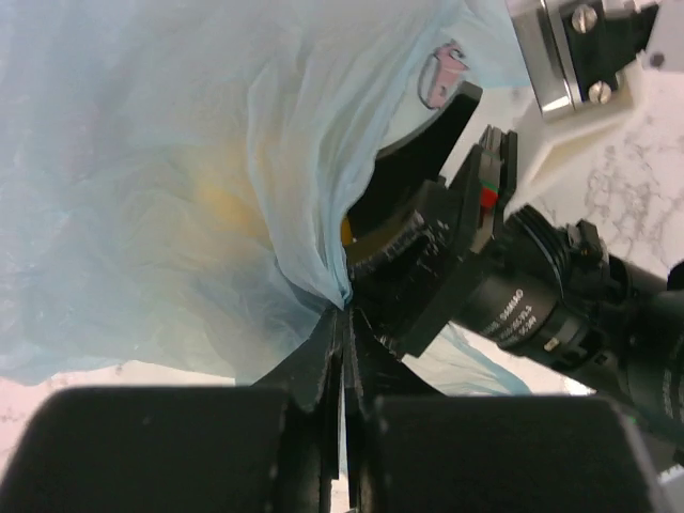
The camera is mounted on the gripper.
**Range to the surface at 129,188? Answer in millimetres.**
~295 mm

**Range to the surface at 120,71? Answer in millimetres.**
~292 mm

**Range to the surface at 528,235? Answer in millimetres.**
~159 mm

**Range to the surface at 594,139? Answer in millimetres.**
~116 mm

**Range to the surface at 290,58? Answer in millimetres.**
~297 mm

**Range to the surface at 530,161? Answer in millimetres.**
~128 mm

